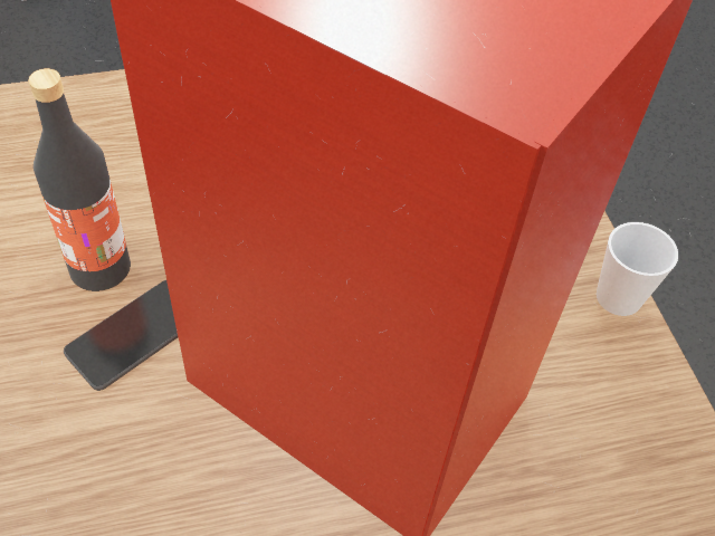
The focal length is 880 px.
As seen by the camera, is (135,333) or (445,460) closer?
(445,460)

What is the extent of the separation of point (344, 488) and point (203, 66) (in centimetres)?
50.1

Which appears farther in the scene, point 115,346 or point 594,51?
point 115,346

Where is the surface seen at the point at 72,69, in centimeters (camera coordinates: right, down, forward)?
(-74.3, -51.6, 225.0)

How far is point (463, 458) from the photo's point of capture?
31.43 inches

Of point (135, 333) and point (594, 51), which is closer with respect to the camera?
point (594, 51)

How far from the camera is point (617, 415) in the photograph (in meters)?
0.993

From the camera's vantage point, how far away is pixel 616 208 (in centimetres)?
204.7

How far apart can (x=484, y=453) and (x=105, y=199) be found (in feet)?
1.624

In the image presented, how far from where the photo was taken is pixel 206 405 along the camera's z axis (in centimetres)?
97.2

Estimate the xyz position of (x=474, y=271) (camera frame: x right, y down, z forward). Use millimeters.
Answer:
(71, 2, 542)

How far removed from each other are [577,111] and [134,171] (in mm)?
834

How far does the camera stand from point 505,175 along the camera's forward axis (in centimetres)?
47.1

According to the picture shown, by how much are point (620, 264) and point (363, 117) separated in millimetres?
579

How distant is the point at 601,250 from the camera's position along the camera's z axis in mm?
1139

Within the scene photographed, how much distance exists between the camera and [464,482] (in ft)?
2.985

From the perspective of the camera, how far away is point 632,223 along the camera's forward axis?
1.040 m

